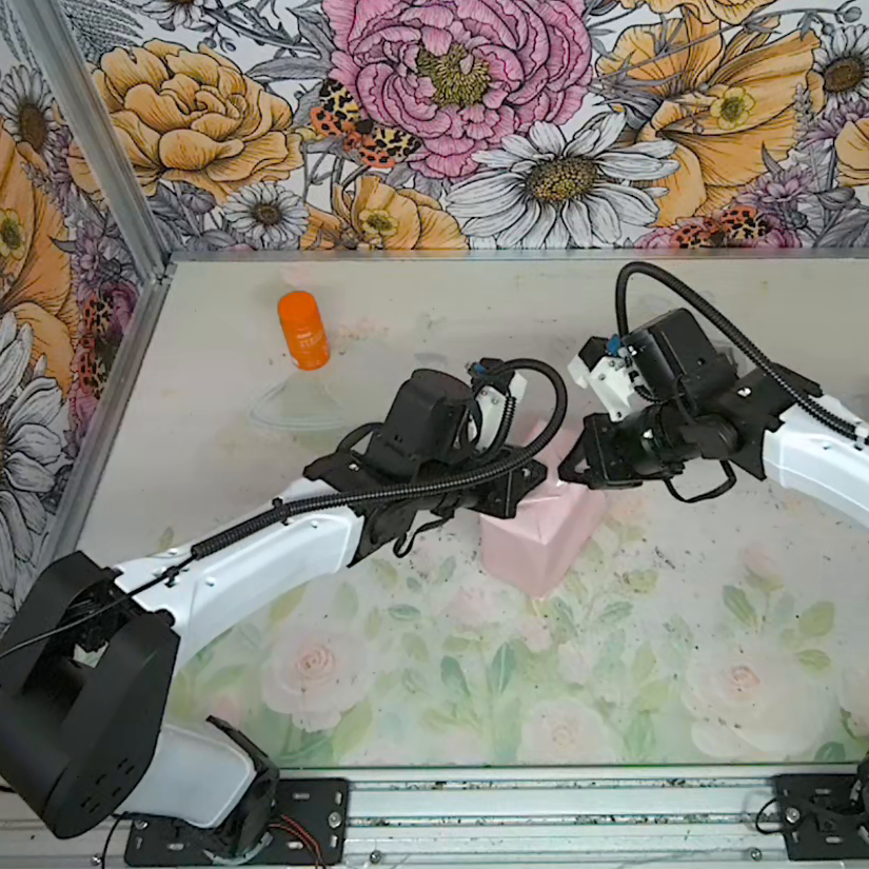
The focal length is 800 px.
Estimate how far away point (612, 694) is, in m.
0.833
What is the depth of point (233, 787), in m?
0.627
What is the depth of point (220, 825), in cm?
63.2
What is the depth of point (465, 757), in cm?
79.3
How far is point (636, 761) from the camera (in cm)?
78.9
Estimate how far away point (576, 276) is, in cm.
123.7
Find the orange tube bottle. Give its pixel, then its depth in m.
(305, 323), 1.055 m
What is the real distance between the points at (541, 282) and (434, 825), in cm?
72.8
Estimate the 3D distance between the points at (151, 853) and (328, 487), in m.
0.421
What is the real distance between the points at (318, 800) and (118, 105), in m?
0.883
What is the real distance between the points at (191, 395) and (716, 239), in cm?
82.6
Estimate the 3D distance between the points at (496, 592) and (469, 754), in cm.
16.7
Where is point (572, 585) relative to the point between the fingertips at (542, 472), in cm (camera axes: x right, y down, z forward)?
3.6, 13.8, 6.0
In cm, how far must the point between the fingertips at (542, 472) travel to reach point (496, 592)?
16.1
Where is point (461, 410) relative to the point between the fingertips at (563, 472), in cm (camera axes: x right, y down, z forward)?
-9.7, -7.8, -14.1
